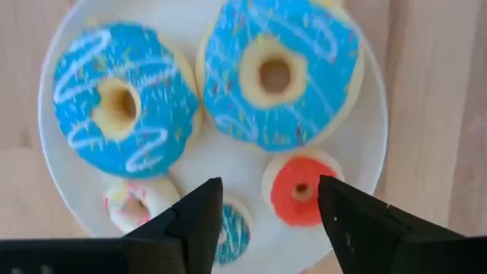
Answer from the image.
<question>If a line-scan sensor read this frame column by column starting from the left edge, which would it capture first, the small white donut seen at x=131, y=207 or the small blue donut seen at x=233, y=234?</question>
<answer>the small white donut</answer>
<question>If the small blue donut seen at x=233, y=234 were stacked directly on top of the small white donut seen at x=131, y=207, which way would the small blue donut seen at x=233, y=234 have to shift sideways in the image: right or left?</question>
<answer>left</answer>
